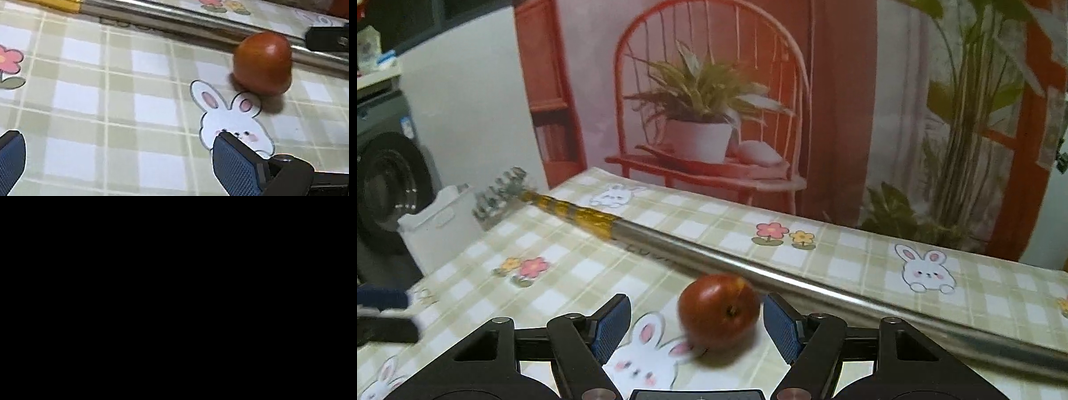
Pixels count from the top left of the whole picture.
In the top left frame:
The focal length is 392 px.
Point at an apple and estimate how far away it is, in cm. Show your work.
Pixel: (262, 62)
Endpoints: (260, 97), (264, 31)
Span in the image = sqrt((264 - 260)**2 + (97 - 31)**2) = 66 px
Real span ~ 6.0 cm
Distance = focal length * real span / span in the image = 392 * 6.0 / 66 = 35.6 cm
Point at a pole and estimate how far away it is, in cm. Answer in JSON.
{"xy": [125, 6], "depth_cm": 39.4}
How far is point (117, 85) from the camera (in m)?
0.324
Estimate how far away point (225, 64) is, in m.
0.386
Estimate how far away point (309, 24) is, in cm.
53.2
